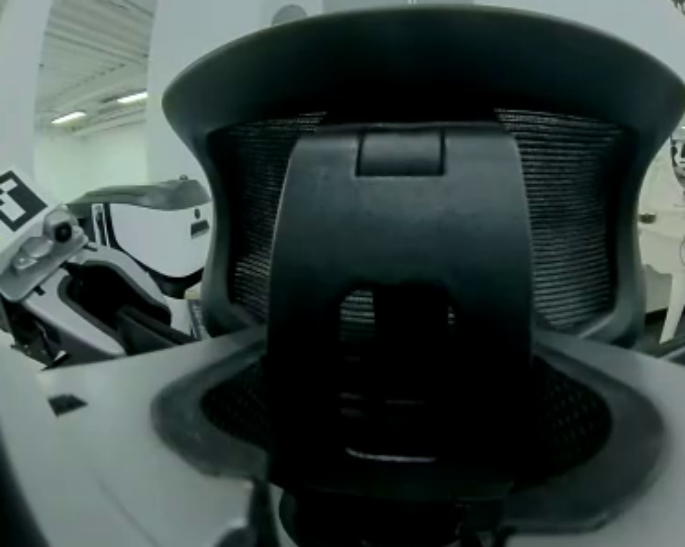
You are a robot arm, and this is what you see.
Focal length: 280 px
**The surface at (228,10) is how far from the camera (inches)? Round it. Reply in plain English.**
Looks like 38 in.

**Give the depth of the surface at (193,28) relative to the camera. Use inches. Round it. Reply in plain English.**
Close to 41 in.

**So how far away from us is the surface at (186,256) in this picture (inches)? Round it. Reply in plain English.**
Looks like 49 in.

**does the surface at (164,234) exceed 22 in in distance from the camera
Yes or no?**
Yes.

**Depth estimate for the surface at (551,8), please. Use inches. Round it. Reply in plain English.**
Around 26 in.

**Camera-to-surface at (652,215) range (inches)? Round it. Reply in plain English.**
I'd say 39 in.

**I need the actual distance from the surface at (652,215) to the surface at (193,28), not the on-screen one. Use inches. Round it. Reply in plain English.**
I get 112 in.

